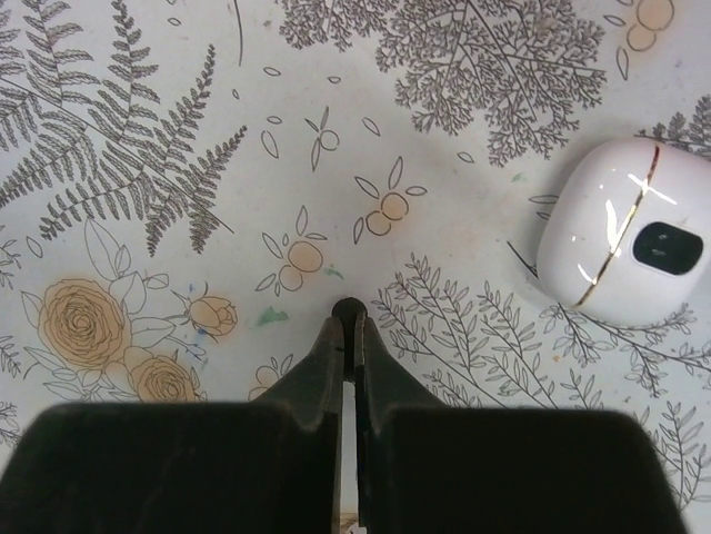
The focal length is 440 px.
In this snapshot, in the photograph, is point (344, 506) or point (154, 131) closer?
point (344, 506)

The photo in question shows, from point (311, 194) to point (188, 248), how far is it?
0.170ft

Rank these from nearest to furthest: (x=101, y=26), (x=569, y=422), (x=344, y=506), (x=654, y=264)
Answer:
(x=569, y=422)
(x=344, y=506)
(x=654, y=264)
(x=101, y=26)

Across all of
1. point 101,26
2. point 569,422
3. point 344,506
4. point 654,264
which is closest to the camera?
point 569,422

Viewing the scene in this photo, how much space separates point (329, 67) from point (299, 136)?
0.024 metres

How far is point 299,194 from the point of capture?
0.153 meters

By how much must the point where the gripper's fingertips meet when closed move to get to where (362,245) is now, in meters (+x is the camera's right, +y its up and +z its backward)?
(0.004, 0.028, -0.005)

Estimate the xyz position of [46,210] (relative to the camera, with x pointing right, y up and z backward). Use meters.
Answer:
(-0.120, 0.024, -0.167)

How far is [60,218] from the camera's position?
16.7 cm

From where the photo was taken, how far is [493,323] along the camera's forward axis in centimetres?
15.5

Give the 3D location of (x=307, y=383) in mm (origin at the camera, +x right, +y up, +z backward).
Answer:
(-10, -23, -89)

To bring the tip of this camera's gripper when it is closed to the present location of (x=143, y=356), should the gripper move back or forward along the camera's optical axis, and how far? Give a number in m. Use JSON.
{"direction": "forward", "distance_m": 0.027}

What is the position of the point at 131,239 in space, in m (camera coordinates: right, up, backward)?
(-0.085, 0.012, -0.165)

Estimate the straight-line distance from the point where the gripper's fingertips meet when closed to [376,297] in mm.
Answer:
16

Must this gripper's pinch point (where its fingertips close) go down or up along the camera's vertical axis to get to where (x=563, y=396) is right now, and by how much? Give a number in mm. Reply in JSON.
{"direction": "down", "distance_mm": 26}

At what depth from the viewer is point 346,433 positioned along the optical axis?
0.263 ft

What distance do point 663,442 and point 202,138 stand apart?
0.198 metres

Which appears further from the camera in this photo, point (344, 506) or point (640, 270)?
point (640, 270)

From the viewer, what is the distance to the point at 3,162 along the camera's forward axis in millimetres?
165

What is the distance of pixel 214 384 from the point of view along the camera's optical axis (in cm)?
17.5

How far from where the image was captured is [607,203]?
0.121 meters

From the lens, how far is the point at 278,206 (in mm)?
155

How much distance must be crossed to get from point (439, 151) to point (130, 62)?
0.111 m

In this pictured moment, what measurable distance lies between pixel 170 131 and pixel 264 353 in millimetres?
88

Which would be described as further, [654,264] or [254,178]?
[254,178]

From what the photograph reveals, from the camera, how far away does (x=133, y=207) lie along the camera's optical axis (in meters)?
0.162

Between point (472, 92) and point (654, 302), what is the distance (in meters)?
0.084
